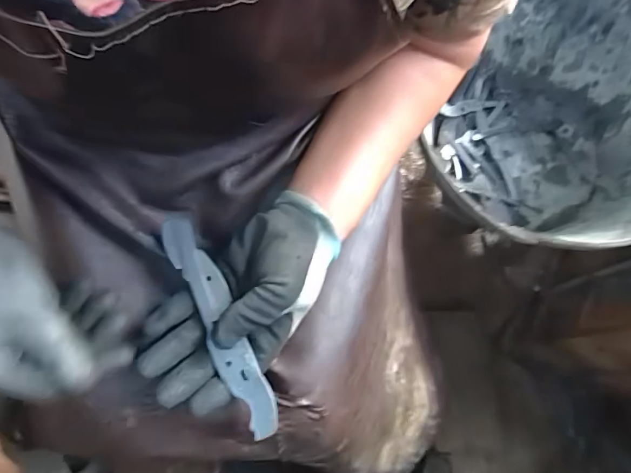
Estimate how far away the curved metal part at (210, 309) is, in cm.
31.8
